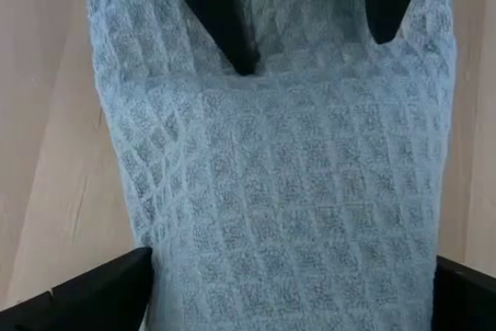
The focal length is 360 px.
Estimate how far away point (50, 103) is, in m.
0.116
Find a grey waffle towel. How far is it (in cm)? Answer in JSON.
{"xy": [280, 162], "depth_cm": 9.1}
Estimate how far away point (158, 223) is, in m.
0.102
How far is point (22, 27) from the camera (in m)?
0.119
